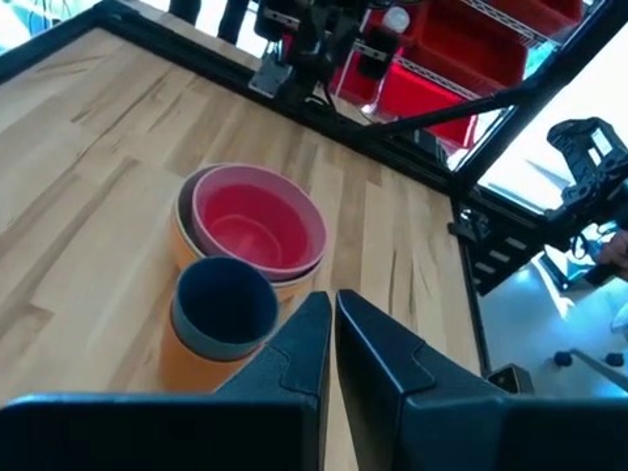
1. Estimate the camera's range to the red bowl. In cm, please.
51.7 centimetres.
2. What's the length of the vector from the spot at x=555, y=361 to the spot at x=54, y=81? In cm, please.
280.6 centimetres.
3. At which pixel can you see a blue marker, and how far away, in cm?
Not in view.
